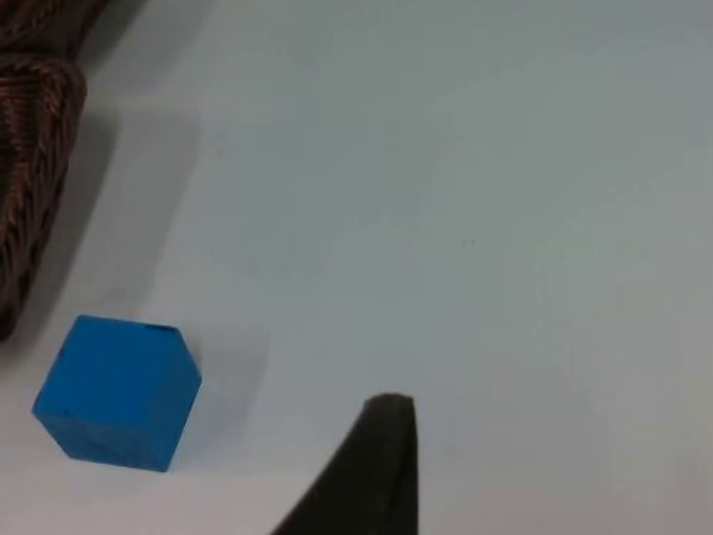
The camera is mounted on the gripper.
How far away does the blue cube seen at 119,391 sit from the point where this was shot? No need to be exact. The depth is 38 centimeters.
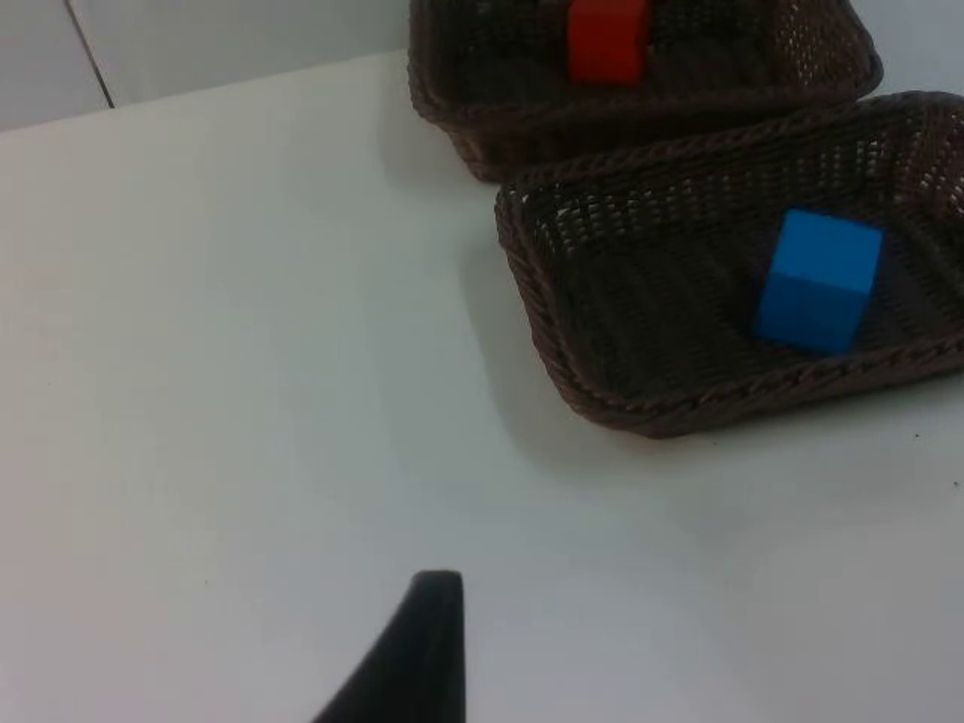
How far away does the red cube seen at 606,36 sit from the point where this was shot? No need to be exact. The depth is 63 centimeters.
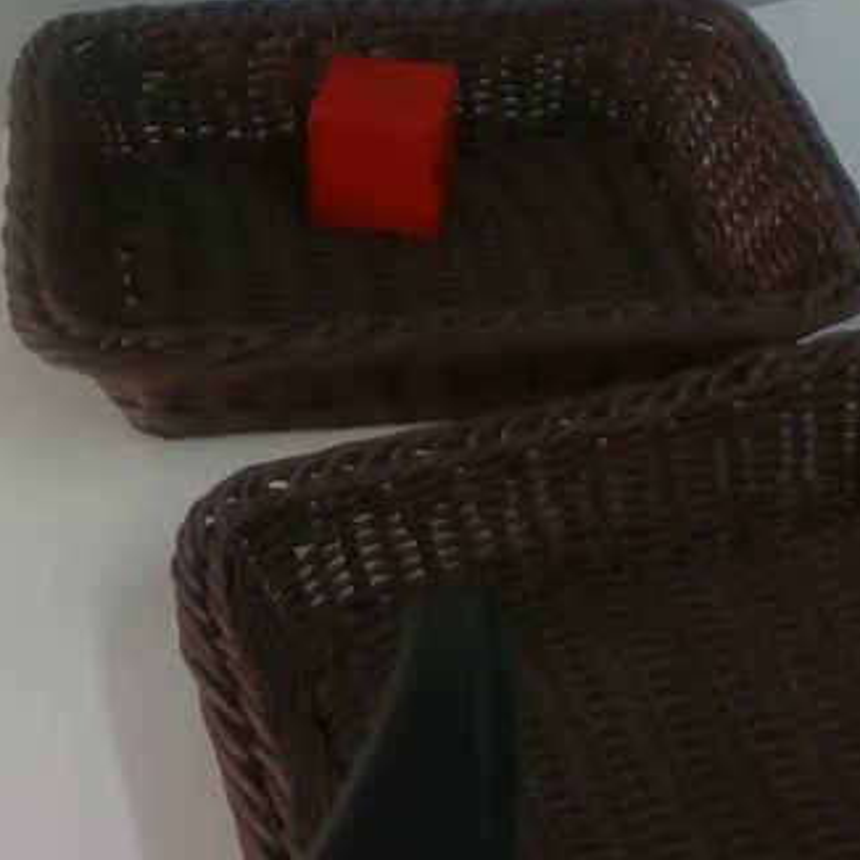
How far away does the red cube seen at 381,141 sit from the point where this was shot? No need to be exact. The depth is 59 centimeters.
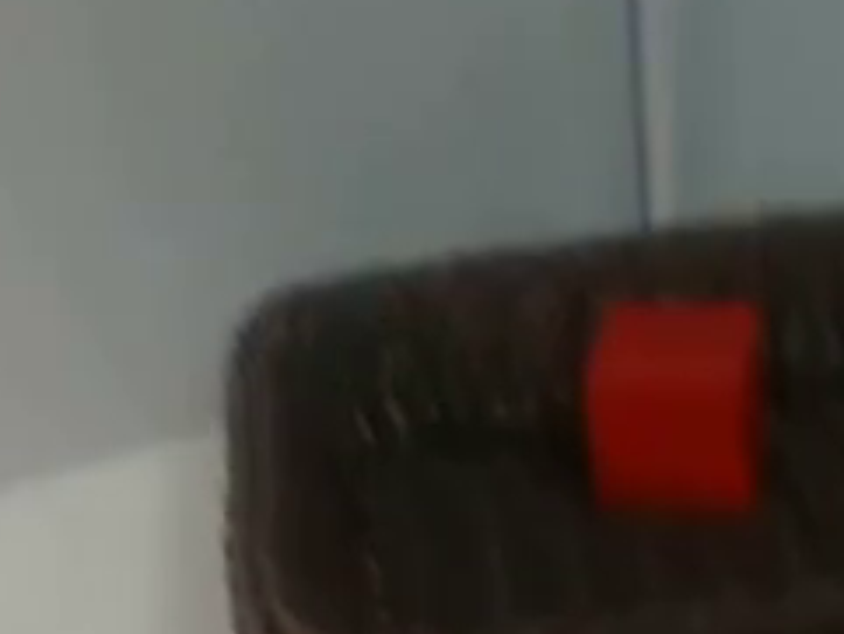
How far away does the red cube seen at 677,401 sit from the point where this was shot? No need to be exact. The depth is 65 centimeters.
